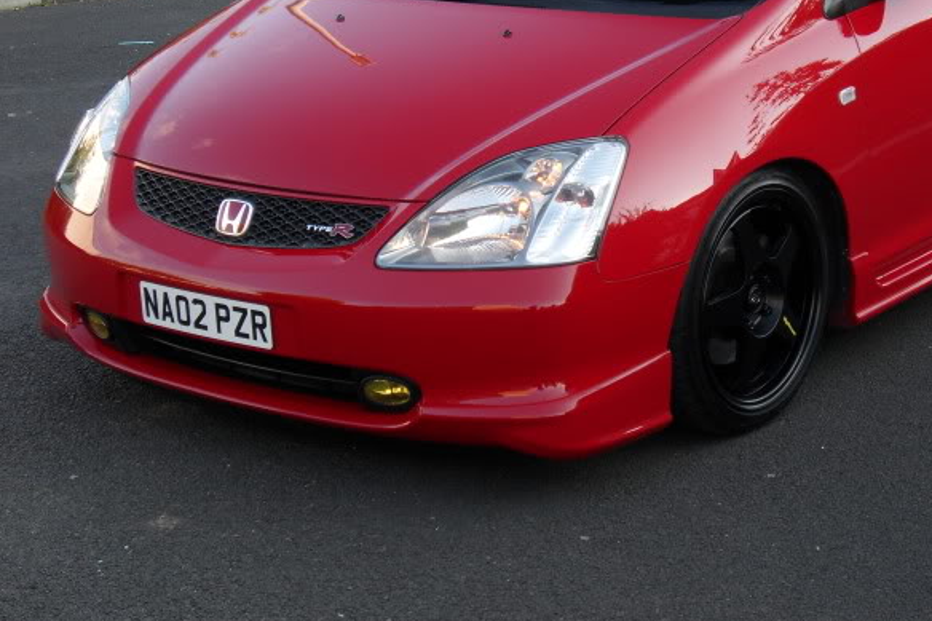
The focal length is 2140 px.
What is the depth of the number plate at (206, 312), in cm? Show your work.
Opposite edges: (140, 302), (272, 329)
Real size ≈ 27.3 cm
Size in the image = √((272 − 140)² + (329 − 302)²) = 135 px
Depth = focal length × real size / size in the image = 2140 × 27.3 / 135 = 432.8 cm
